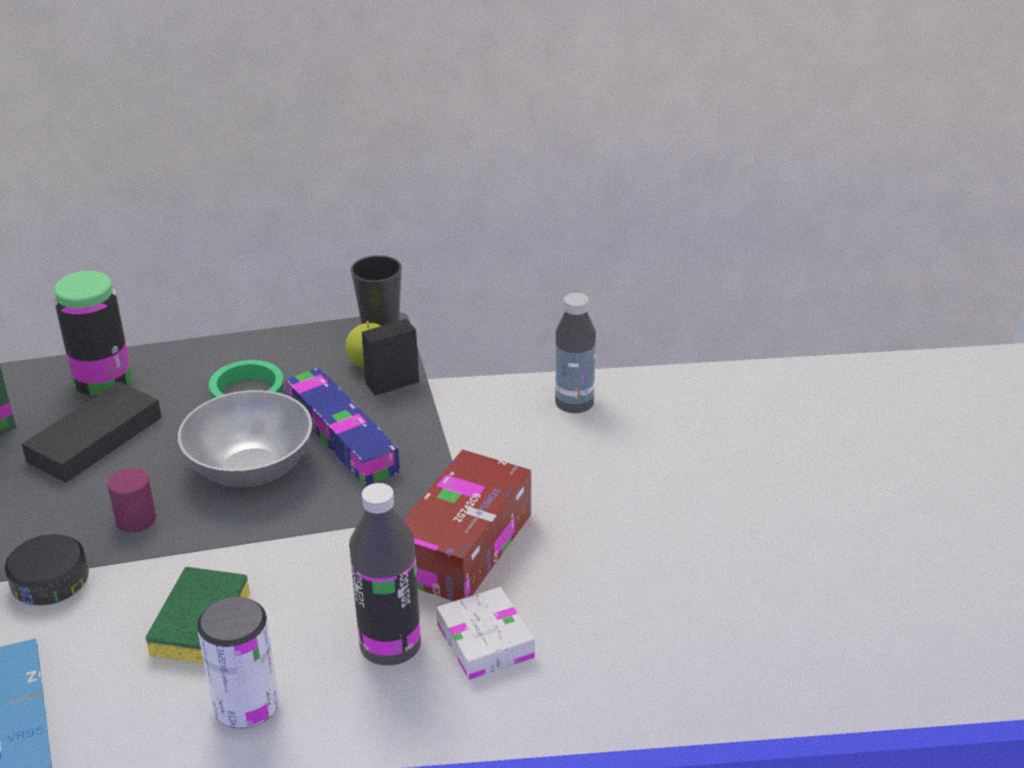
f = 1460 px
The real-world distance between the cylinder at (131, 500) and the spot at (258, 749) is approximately 0.37 metres.
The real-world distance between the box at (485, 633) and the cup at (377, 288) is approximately 0.59 metres.
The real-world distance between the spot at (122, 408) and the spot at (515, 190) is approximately 0.68 metres.
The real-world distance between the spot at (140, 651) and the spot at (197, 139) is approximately 0.84 metres.
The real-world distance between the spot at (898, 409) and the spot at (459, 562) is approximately 0.65 metres.
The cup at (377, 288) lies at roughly 1.94 metres from the camera.
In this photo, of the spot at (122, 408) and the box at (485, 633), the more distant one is the spot at (122, 408).
